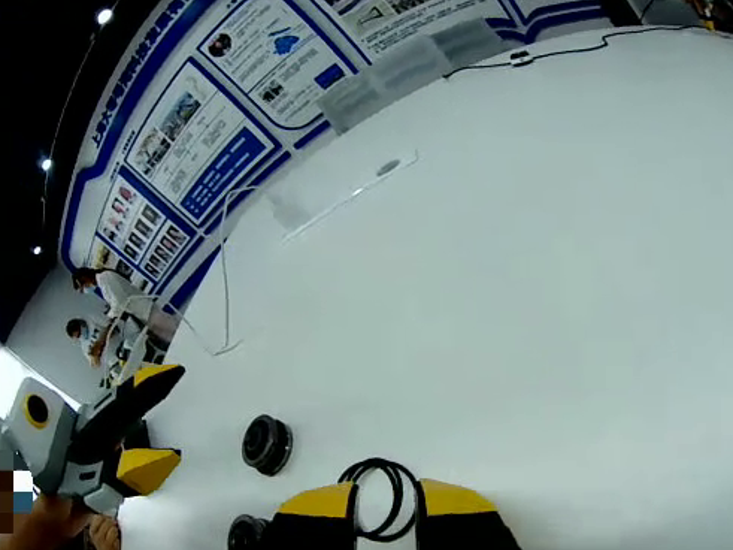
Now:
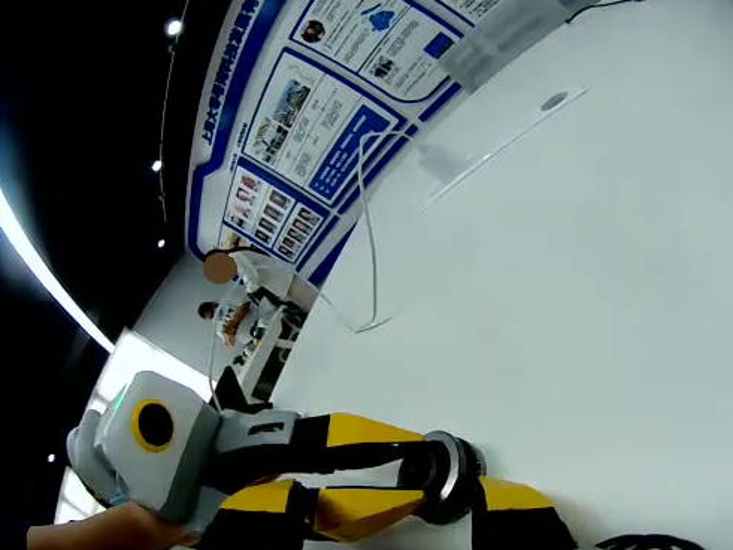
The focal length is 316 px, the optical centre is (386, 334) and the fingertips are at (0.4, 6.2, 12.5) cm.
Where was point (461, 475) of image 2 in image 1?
[274, 442]
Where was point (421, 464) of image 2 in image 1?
[253, 435]
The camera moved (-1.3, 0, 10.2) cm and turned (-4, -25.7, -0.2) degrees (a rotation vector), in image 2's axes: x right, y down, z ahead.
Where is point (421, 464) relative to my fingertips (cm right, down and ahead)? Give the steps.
Match in image 1: (253, 435)
Lens distortion: too large to triangulate
Depth by eye ≈ 13.3 cm
Right of the camera ≈ 1.6 cm
Down from the camera ≈ 5.8 cm
Offset = (right, down, depth) - fingertips = (1.6, 5.8, 13.3) - (0.4, 6.2, 12.5) = (1.2, -0.4, 0.8) cm
Would the fingertips close on that exact spot? maybe
